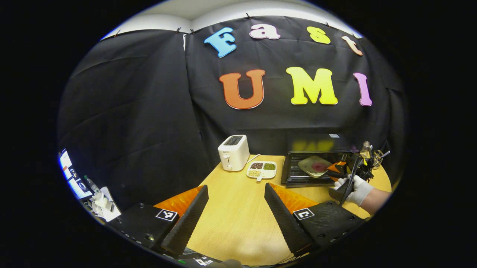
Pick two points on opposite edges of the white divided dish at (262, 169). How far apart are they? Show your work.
Actual size ≈ 15.0 cm
Edge pixels: (246, 171), (276, 171)
Apparent size = 276 - 246 = 30 px
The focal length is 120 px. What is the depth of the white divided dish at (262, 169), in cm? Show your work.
Depth = focal length × actual size / apparent size = 120 × 15.0 / 30 = 60.0 cm
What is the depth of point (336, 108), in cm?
55.6
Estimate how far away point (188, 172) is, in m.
0.809
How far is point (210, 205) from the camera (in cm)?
39.6
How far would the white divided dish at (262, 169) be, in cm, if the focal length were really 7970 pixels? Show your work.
Depth = focal length × actual size / apparent size = 7970 × 15.0 / 30 = 3985.0 cm
